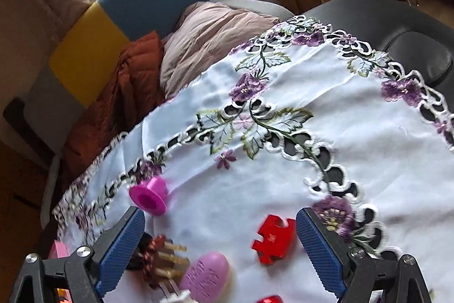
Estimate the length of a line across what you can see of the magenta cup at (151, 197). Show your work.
True size: about 5.1 cm
Opposite edges: (144, 181), (159, 216)
Apparent size = sqrt((159 - 144)^2 + (216 - 181)^2) = 38 px
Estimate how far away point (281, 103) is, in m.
0.26
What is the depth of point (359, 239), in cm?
13.5
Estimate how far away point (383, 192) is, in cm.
14.1
